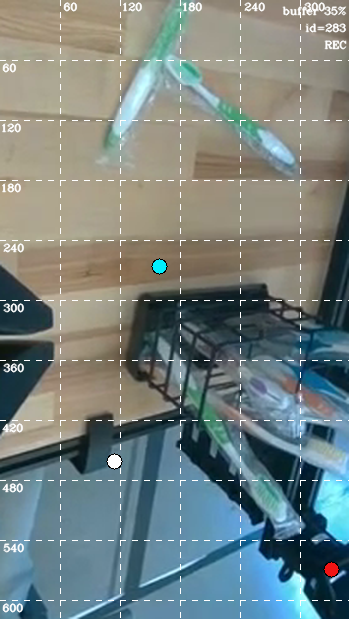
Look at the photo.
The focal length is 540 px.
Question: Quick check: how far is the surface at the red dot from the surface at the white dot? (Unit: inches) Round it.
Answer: roughly 46 inches

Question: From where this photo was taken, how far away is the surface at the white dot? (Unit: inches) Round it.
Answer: About 69 inches from the camera.

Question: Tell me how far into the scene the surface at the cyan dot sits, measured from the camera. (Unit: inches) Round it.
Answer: About 18 inches.

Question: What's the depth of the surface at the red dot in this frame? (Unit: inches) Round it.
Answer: About 26 inches.

